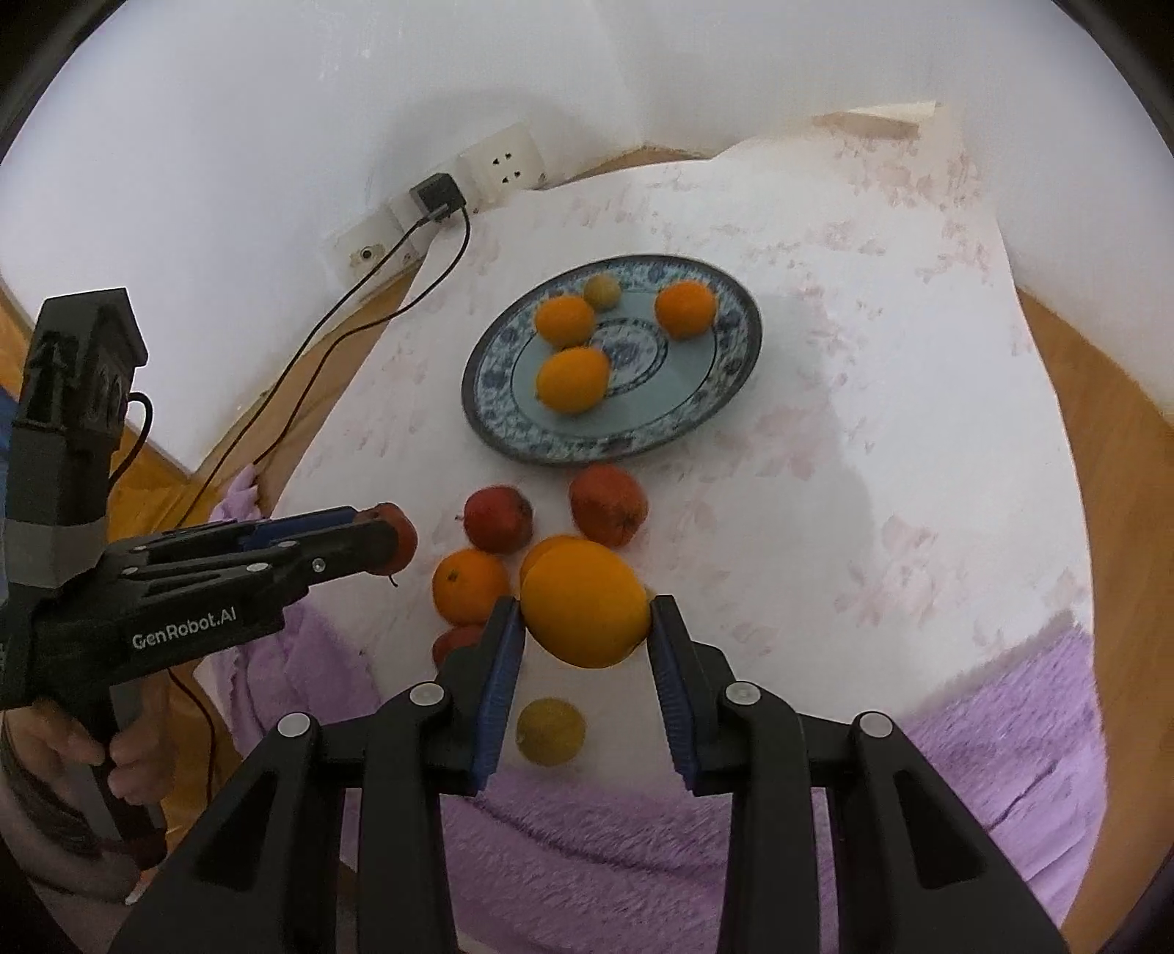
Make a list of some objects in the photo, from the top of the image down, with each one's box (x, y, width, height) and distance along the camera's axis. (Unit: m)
white power outlet: [459, 123, 88, 82]; 0.413 m
white power outlet: [388, 157, 95, 101]; 0.398 m
black power plug: [410, 172, 56, 50]; 0.355 m
white power outlet: [323, 205, 98, 97]; 0.399 m
blue patterned plate: [462, 255, 300, 210]; 0.230 m
yellow-green round fruit: [583, 272, 39, 40]; 0.267 m
yellow-green round fruit: [516, 698, 70, 69]; 0.143 m

